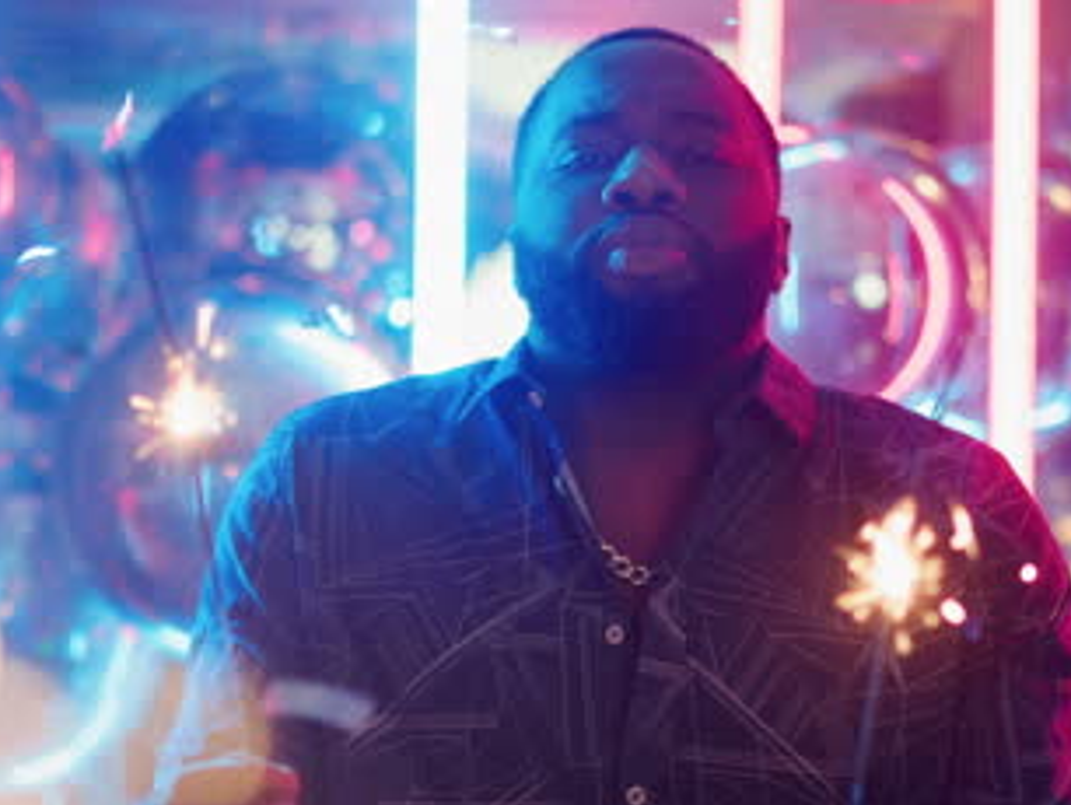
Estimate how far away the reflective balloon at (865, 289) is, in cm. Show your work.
Endpoints: (879, 132), (879, 396)
Actual span ≈ 33.3 cm
Span in the image = 396 - 132 = 264 px
Focal length ≈ 1440 px
Depth = focal length · actual span / span in the image = 1440 · 33.3 / 264 = 181.6 cm
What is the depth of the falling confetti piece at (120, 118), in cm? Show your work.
Endpoints: (129, 91), (109, 154)
Actual span ≈ 8.6 cm
Span in the image = √((129 - 109)² + (154 - 91)²) = 66 px
Depth = focal length · actual span / span in the image = 1440 · 8.6 / 66 = 187.6 cm
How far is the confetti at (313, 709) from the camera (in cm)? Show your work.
Endpoints: (264, 692), (374, 717)
Actual span ≈ 9.2 cm
Span in the image = √((374 - 264)² + (717 - 692)²) = 113 px
Depth = focal length · actual span / span in the image = 1440 · 9.2 / 113 = 117.2 cm
